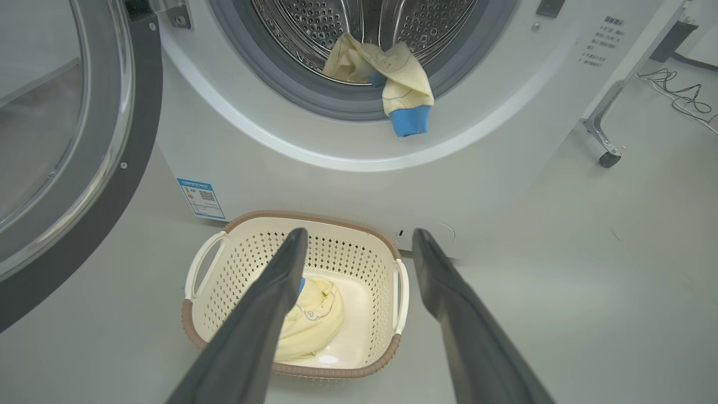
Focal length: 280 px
how far the surface at (162, 215) from the surface at (309, 44)
Answer: About 49.0 centimeters
Depth reading at the surface at (279, 54)?
Answer: About 37.5 centimeters
Give the depth of the surface at (232, 212) relative to the camera.
Answer: About 55.8 centimeters
quick q: the surface at (73, 322) under 30 centimeters from the cam?
Answer: No
Which is nearest the camera out of the surface at (309, 44) and the surface at (660, 216)?
Answer: The surface at (309, 44)
What distance is the surface at (156, 127) from the camera at?
Answer: About 32.2 centimeters
